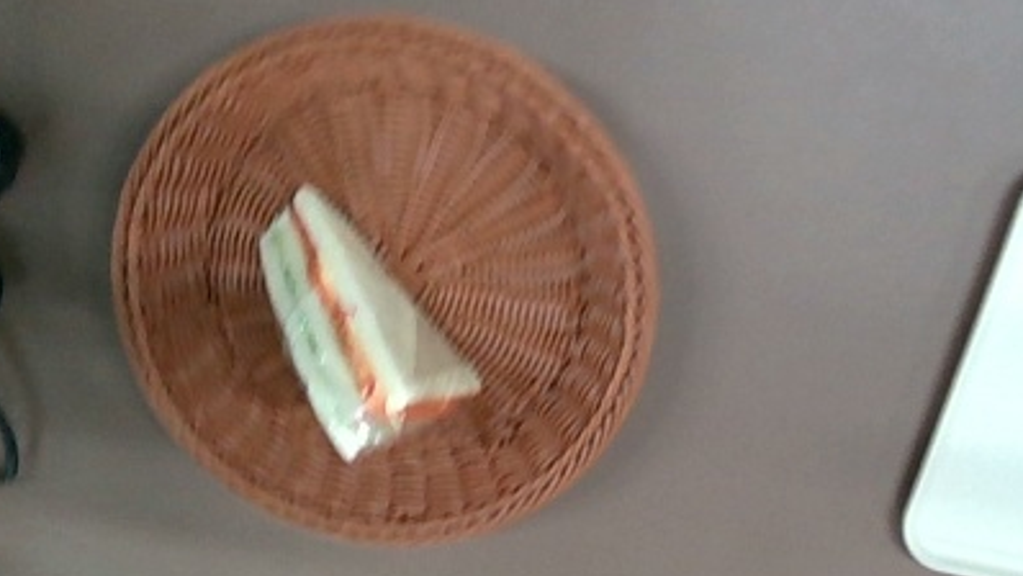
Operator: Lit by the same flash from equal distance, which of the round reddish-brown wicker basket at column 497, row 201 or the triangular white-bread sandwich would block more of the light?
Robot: the round reddish-brown wicker basket
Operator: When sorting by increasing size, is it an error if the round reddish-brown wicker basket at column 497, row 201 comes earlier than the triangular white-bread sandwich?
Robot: yes
